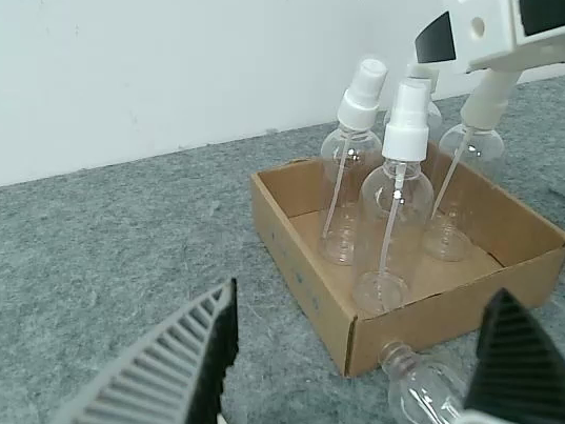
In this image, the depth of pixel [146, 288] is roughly 40.2 cm.
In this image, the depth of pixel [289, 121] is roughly 61.4 cm.
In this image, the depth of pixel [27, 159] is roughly 53.0 cm.
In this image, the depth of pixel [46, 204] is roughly 49.0 cm.
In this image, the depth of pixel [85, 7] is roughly 45.6 cm.
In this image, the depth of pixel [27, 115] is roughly 50.2 cm.
